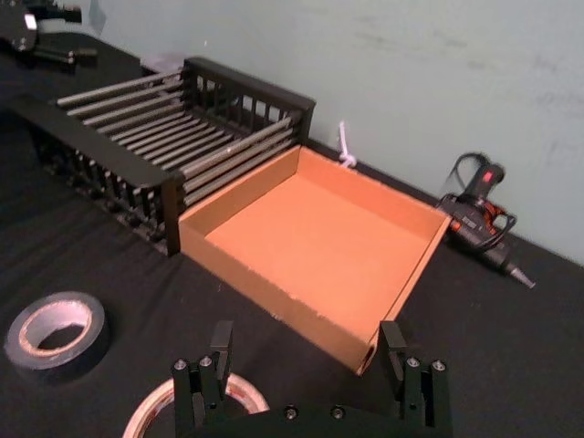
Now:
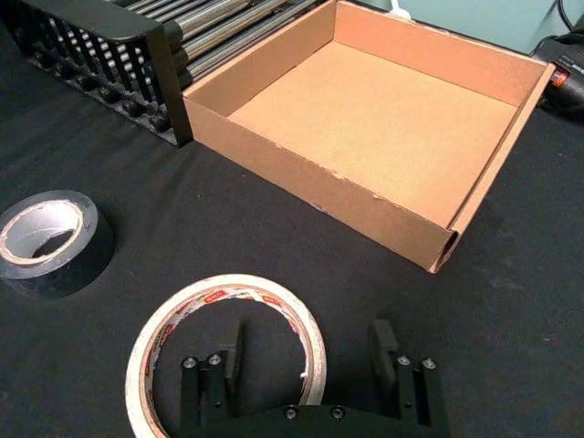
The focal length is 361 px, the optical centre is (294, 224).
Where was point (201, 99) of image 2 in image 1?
[192, 223]
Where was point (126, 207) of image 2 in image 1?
[122, 307]
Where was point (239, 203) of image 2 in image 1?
[215, 308]
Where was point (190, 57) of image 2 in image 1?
[187, 191]
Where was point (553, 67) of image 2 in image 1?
[449, 218]
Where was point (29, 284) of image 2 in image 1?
[42, 373]
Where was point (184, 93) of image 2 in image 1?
[180, 218]
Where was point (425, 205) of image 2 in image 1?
[357, 319]
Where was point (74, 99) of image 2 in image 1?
[81, 205]
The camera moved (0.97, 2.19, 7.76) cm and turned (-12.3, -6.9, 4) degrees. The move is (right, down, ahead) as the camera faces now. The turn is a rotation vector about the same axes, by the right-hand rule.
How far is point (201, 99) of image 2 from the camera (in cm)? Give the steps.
Same point in image 1: (192, 223)
Lens distortion: small
Without the rotation = (192, 223) rotated by (12.3, 6.9, -4) degrees = (234, 151)
Shift in y = 151 − 99 = 52 px
Pixels from centre = 151 − 224 = -73 px
Depth = (focal length × move down − pixels from centre × move ahead) / shift = (361 × 2.19 − (-73) × 7.76) / 52 = (790.59 − (-566.48)) / 52 = 1357.07 / 52 = 26.1 cm
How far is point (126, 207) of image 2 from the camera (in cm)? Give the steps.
Same point in image 1: (122, 307)
Lens distortion: small
Without the rotation = (122, 307) rotated by (12.3, 6.9, -4) degrees = (180, 236)
Shift in x = 180 − 126 = 54 px
Pixels from centre = 180 − 294 = -114 px
Depth = (focal length × move right − pixels from centre × move ahead) / shift = (361 × 0.97 − (-114) × 7.76) / 54 = (350.17 − (-884.64)) / 54 = 1234.81 / 54 = 22.9 cm
